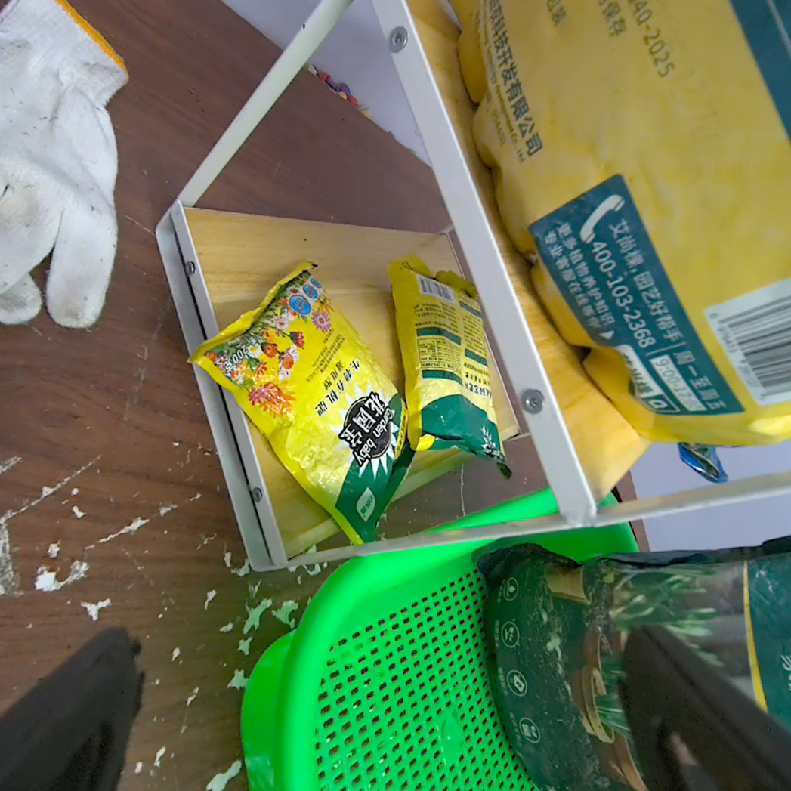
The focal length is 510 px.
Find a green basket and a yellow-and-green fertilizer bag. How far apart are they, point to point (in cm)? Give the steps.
Green basket: pixel (374, 737), depth ≈ 30.2 cm
Yellow-and-green fertilizer bag: pixel (293, 363), depth ≈ 28.2 cm
Difference across the image ≈ 21.3 cm
Depth difference = 30.2 - 28.2 = 2.0 cm
Total distance = √(difference across the image² + depth difference²) = √(21.3² + 2.0²) = 21.4 cm
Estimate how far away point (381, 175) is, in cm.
53.1
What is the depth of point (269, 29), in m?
0.491
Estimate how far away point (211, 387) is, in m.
0.305
